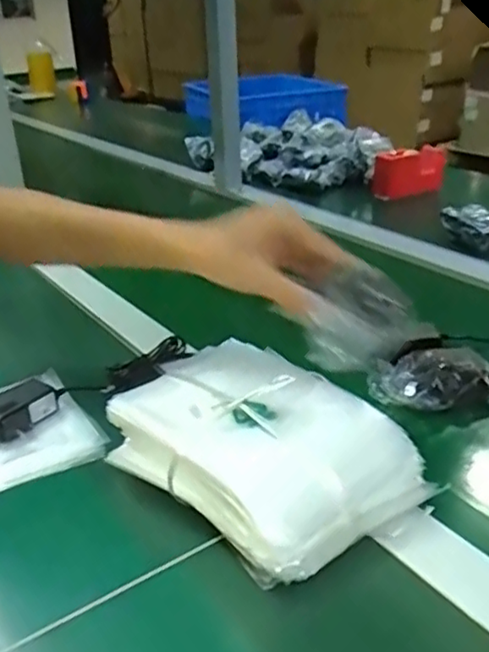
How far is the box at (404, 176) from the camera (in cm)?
127.1
